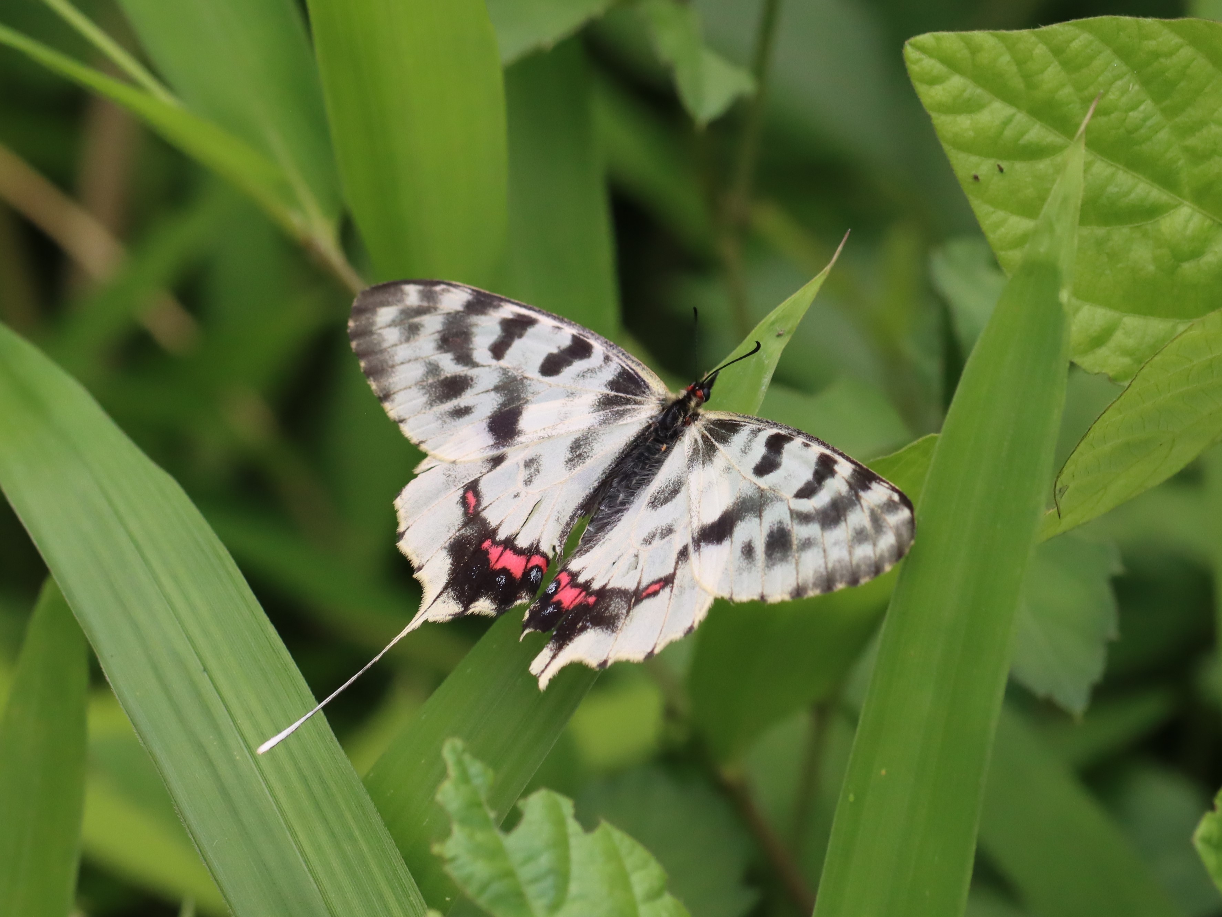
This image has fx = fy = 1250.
**Question:** how long the white and black butterfly at x=608, y=466 is? Use a full sentence.
**Answer:** The estimate for the length of the white and black butterfly at x=608, y=466 is 5.7 cm.

**Question:** What is the depth value of the white and black butterfly at x=608, y=466? Use a full sentence.
**Answer:** The white and black butterfly at x=608, y=466 appears at a camera distance of 13.4 cm.

